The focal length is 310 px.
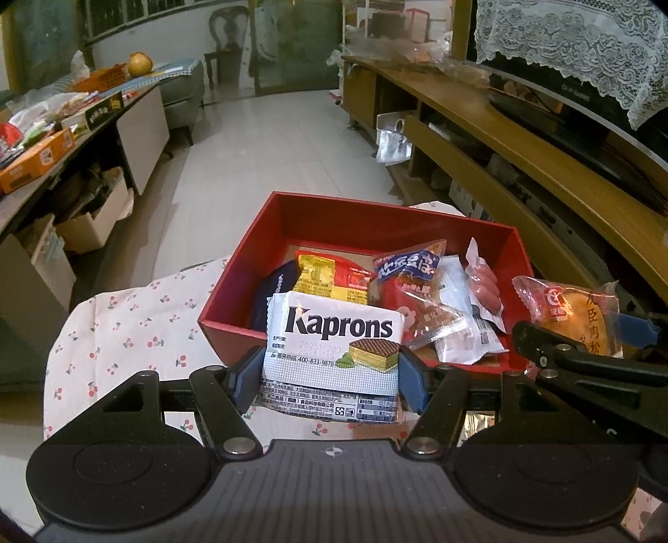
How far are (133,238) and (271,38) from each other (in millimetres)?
2106

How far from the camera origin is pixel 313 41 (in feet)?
6.560

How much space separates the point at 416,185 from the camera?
807mm

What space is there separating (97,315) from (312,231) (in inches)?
11.19

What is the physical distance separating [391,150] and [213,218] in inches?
23.33

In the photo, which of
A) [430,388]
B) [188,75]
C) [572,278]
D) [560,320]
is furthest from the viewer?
[188,75]

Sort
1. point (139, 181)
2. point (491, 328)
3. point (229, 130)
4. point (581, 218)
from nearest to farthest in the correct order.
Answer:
point (491, 328), point (581, 218), point (139, 181), point (229, 130)

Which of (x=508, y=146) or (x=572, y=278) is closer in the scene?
(x=572, y=278)

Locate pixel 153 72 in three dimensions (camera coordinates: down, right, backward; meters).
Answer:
(-1.089, -0.945, -1.162)

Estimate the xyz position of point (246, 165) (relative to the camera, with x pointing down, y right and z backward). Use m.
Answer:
(-0.473, -0.357, -1.189)

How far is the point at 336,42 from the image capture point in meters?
2.034

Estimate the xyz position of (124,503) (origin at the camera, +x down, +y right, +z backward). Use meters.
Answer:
(0.040, -0.037, -0.035)

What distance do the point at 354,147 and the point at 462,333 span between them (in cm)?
121.5

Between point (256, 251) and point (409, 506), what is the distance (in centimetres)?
29.1

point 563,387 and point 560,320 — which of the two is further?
point 560,320

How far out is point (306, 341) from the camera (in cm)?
13.9

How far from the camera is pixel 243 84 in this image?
229.7 centimetres

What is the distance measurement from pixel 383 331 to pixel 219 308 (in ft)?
0.514

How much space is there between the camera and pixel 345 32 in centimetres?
143.4

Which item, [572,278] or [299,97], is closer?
[572,278]

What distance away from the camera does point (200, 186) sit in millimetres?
1080

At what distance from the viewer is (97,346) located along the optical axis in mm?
265

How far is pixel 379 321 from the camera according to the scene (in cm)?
14.8
